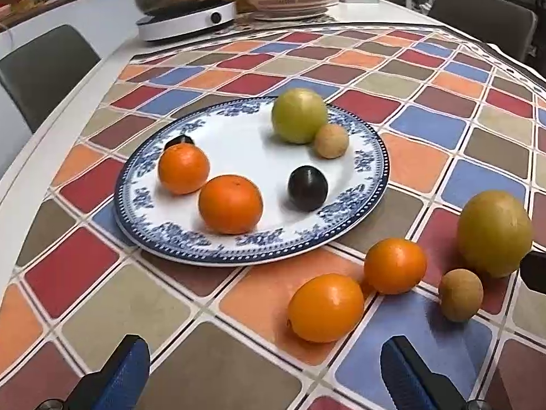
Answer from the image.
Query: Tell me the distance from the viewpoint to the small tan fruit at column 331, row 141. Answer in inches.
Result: 10.0 in.
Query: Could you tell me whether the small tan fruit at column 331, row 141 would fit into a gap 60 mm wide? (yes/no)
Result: Yes.
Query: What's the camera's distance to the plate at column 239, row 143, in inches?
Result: 11.7 in.
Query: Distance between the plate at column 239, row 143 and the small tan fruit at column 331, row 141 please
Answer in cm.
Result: 8.7 cm.
